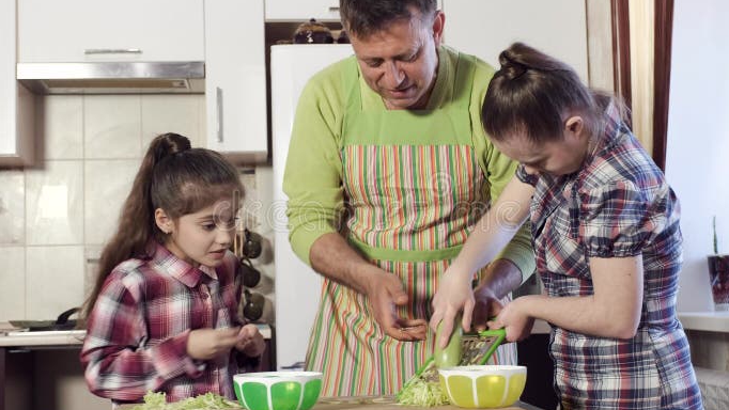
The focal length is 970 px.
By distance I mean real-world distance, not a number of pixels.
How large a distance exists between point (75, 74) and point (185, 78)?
1.16 ft

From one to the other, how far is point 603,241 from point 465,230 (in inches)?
20.7

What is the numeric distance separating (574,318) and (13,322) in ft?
8.44

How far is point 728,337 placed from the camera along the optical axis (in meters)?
2.66

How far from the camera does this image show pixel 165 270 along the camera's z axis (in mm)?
1740

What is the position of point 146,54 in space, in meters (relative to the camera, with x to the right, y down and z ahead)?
(-0.72, -0.50, 3.22)

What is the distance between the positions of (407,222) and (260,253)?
1833 millimetres

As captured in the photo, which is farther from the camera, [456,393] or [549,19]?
[549,19]

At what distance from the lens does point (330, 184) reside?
5.54ft

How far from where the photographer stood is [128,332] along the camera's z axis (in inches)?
64.5

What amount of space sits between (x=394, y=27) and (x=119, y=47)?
6.39 feet

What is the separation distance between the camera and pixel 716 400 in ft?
8.06

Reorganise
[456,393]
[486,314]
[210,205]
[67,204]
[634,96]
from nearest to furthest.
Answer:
1. [456,393]
2. [486,314]
3. [210,205]
4. [634,96]
5. [67,204]

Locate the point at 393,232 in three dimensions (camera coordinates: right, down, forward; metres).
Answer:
(0.05, 0.05, 1.66)

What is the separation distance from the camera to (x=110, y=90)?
350 cm

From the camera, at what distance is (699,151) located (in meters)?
2.87

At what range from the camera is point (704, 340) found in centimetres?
279

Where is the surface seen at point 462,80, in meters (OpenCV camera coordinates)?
(0.17, -0.22, 1.69)

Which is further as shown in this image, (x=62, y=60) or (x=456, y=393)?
(x=62, y=60)

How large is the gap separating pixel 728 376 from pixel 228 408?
1.68 meters

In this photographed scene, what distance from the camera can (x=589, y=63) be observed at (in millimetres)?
3365

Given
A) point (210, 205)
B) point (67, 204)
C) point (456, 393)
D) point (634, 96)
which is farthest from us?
point (67, 204)

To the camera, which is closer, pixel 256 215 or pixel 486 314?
pixel 486 314
